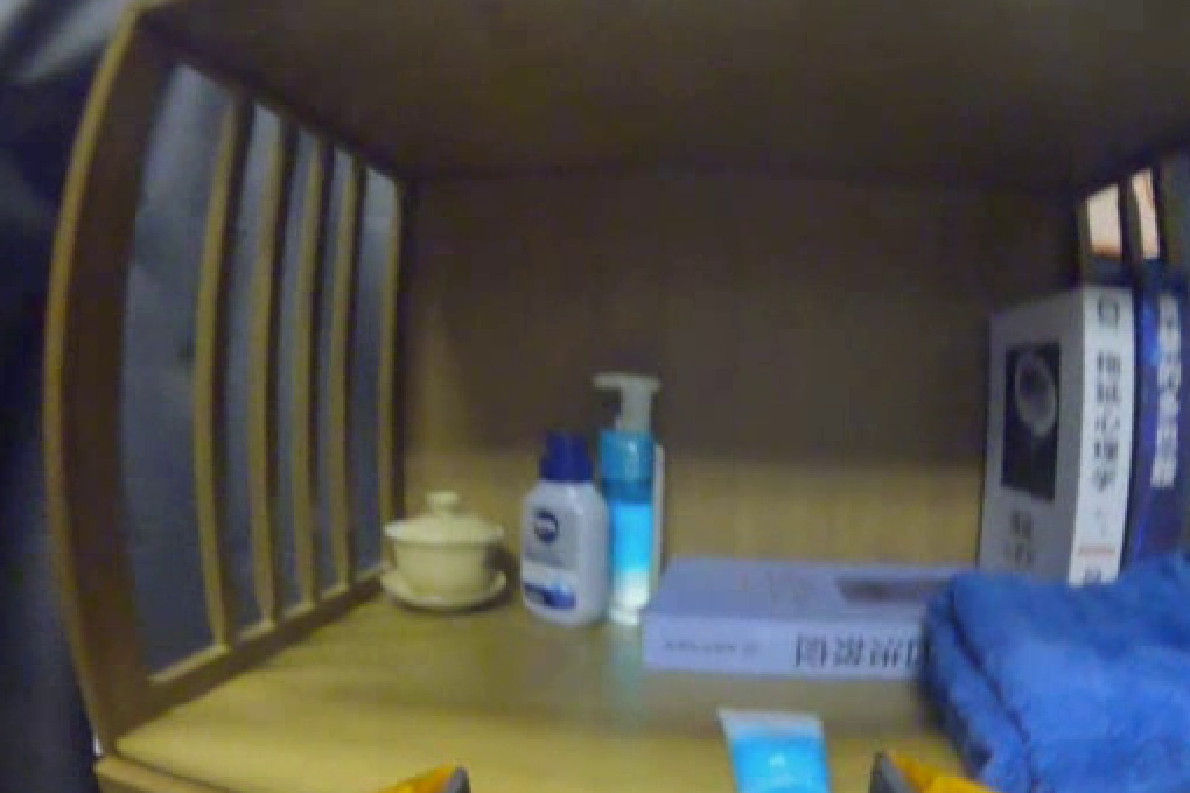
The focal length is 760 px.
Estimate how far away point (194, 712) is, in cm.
30.5
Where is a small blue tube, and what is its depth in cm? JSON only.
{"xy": [778, 777], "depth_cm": 23.5}
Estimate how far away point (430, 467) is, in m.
0.589
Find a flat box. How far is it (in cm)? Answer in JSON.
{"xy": [792, 616], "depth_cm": 42.3}
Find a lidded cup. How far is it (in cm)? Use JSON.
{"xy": [444, 549], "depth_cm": 49.5}
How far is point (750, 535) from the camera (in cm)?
58.4
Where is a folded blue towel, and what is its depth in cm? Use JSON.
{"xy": [1130, 675], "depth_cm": 25.5}
